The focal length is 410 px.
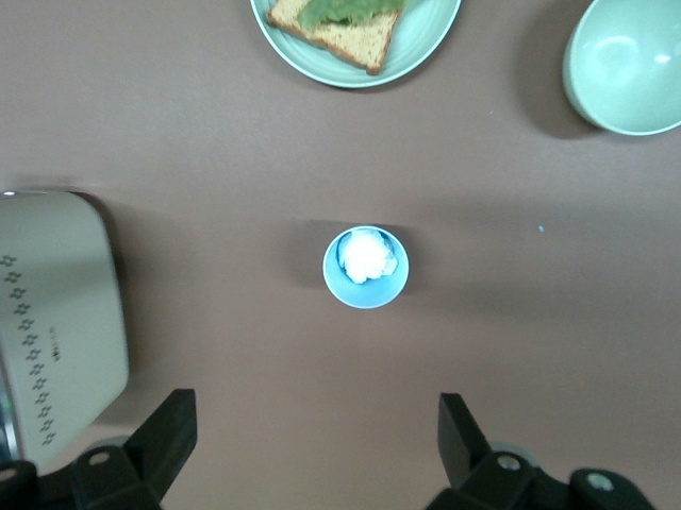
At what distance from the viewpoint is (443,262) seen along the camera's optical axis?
1.487 ft

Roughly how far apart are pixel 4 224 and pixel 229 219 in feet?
0.63

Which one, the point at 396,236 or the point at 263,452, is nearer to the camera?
the point at 396,236

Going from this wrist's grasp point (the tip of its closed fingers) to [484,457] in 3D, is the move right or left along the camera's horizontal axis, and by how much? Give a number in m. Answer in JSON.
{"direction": "right", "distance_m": 0.049}

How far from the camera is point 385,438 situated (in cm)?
50.6

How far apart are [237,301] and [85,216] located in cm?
17.7

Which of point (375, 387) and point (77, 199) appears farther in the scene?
point (375, 387)

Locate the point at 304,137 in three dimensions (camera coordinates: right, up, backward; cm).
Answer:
(-4.0, 12.7, -42.8)

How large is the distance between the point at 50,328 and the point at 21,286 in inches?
1.84

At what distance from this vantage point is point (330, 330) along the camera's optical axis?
18.75 inches

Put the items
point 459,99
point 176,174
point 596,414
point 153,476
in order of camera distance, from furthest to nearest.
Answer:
point 596,414 → point 176,174 → point 459,99 → point 153,476

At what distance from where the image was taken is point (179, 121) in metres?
0.43

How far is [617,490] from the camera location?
0.307 ft

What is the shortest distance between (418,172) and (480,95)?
0.317ft

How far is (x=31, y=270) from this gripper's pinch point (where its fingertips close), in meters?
0.30

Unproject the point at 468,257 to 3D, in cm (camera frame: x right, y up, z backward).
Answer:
(13.6, 0.2, -45.1)

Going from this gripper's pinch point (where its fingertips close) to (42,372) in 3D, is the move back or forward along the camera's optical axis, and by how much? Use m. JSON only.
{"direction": "forward", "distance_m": 0.179}

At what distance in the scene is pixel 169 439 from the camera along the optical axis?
0.13 meters

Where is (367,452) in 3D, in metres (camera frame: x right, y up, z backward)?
(0.030, -0.240, -0.511)

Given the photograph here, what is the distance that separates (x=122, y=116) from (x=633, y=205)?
0.54 meters

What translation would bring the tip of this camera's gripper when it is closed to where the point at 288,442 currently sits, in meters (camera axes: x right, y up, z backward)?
(-0.058, -0.166, -0.348)

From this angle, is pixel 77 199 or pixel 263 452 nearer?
pixel 77 199

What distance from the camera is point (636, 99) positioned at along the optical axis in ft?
1.28

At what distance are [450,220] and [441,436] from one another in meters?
0.32

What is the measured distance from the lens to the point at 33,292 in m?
0.34

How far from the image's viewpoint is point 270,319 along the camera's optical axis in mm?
475

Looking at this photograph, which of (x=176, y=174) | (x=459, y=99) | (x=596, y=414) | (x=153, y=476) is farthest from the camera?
(x=596, y=414)
